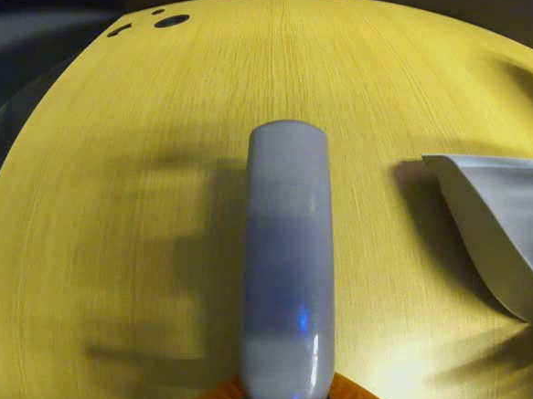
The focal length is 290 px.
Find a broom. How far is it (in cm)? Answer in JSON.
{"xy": [288, 272], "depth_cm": 9.8}
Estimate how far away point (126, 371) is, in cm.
14.5
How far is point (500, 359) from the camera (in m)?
0.149
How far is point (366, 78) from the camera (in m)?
0.225
